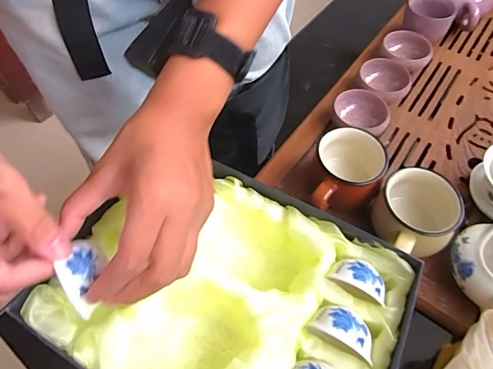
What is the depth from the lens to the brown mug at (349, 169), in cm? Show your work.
Opposite edges: (349, 127), (349, 209)
Physical size across the view ≈ 8.4 cm
Size in pixels = 209 - 127 = 82 px
Focal length ≈ 400 px
Depth = focal length * physical size / size in pixels = 400 * 8.4 / 82 = 41.0 cm
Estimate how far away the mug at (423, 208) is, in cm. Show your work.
Opposite edges: (381, 186), (458, 229)
Physical size across the view ≈ 8.3 cm
Size in pixels = sqrt((458 - 381)^2 + (229 - 186)^2) = 88 px
Depth = focal length * physical size / size in pixels = 400 * 8.3 / 88 = 37.7 cm
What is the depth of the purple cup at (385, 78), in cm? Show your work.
Opposite edges: (363, 63), (408, 93)
Physical size across the view ≈ 7.0 cm
Size in pixels = sqrt((408 - 363)^2 + (93 - 63)^2) = 54 px
Depth = focal length * physical size / size in pixels = 400 * 7.0 / 54 = 51.9 cm
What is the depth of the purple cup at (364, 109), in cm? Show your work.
Opposite edges: (332, 104), (390, 118)
Physical size across the view ≈ 7.2 cm
Size in pixels = sqrt((390 - 332)^2 + (118 - 104)^2) = 60 px
Depth = focal length * physical size / size in pixels = 400 * 7.2 / 60 = 48.0 cm
